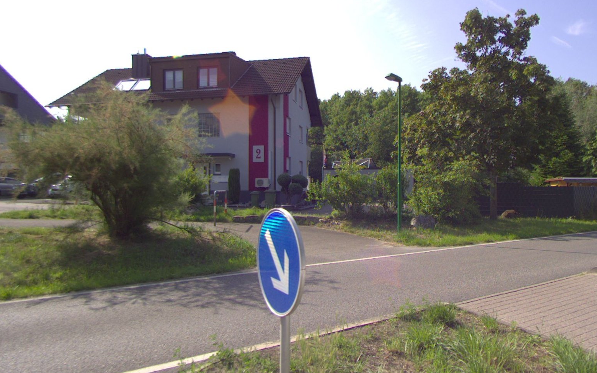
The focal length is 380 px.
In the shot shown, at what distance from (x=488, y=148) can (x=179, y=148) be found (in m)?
13.1

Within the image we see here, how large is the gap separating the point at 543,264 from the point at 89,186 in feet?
31.1

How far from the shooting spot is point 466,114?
48.1ft

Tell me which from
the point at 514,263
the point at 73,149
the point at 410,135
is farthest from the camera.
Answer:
the point at 410,135

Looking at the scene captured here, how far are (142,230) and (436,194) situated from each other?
407 inches

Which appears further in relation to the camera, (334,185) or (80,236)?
(334,185)

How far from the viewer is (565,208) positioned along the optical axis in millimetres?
18409

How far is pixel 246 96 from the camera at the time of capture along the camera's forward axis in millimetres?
24426

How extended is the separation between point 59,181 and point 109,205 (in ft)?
4.60

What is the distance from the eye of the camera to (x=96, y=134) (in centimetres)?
863

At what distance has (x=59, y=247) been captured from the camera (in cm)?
785

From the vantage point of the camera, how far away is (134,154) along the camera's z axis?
27.3ft

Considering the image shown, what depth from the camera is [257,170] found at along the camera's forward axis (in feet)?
79.6

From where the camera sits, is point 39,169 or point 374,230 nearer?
point 39,169

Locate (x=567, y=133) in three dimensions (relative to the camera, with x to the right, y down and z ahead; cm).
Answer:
(2023, -388, 2751)

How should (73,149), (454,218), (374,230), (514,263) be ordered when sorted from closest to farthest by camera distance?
(514,263), (73,149), (374,230), (454,218)

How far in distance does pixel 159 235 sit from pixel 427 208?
9.26 metres

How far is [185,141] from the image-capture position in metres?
8.98

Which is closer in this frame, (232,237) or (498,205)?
(232,237)

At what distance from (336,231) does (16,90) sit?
125 ft

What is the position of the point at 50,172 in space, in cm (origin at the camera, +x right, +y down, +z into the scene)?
(-573, -30, 920)

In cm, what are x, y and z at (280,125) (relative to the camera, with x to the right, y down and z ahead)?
(-112, -376, 2460)

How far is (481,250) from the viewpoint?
830 centimetres
